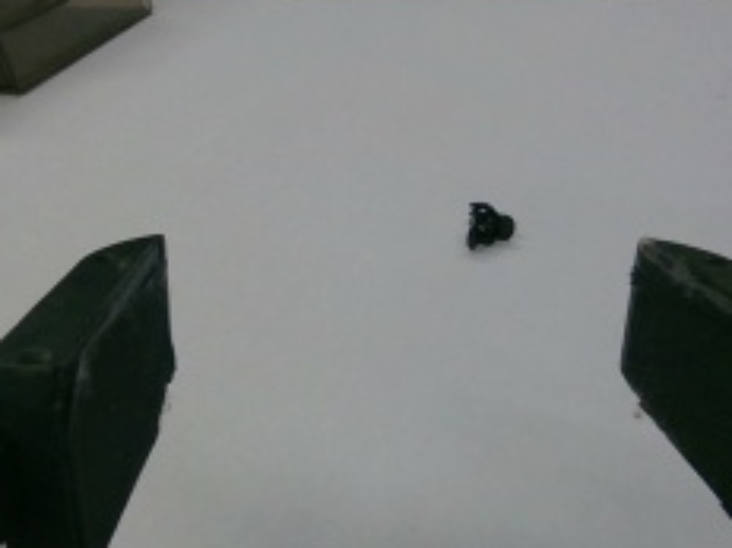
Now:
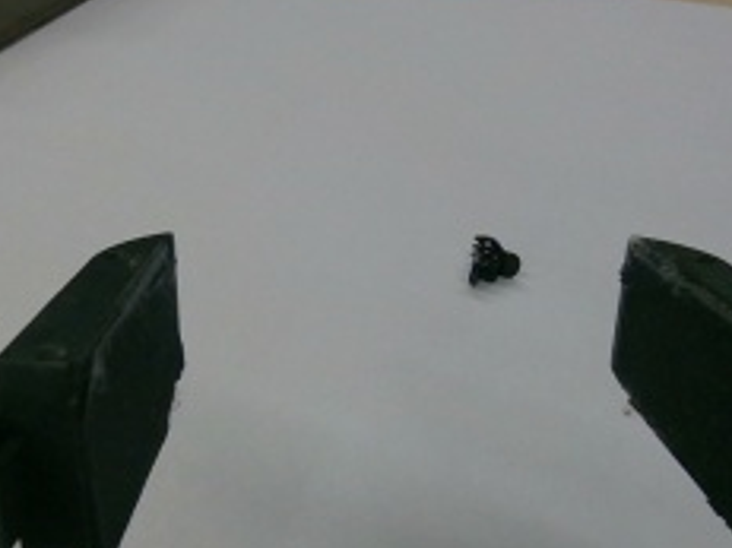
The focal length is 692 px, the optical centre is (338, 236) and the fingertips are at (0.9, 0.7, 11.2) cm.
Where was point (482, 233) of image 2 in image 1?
[476, 201]
